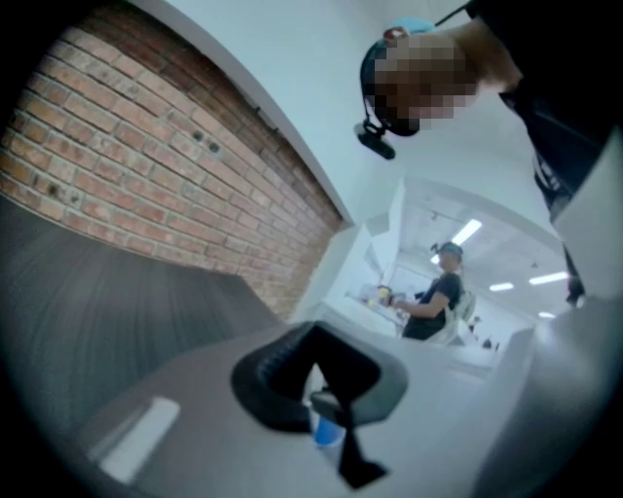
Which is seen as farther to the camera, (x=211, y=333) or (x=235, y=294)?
(x=235, y=294)

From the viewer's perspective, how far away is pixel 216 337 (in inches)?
10.54

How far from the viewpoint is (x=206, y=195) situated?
0.43 meters

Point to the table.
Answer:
(219, 399)

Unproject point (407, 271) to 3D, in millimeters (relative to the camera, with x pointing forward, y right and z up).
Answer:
(3023, 2177, -539)

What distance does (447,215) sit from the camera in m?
2.35

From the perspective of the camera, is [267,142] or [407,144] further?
[407,144]

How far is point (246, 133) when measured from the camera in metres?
0.44

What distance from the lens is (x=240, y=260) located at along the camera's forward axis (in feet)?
2.10

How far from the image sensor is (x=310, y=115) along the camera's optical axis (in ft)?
1.52

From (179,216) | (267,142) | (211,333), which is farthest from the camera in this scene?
(267,142)

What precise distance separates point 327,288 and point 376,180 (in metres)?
1.02

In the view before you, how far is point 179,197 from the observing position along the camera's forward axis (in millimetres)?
366

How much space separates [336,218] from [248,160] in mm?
801

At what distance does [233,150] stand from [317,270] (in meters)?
1.01

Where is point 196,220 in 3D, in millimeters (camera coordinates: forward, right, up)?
(435, -413, 100)

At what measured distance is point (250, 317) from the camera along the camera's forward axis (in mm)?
415

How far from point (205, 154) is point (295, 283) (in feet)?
3.01

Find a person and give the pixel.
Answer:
[433,302]
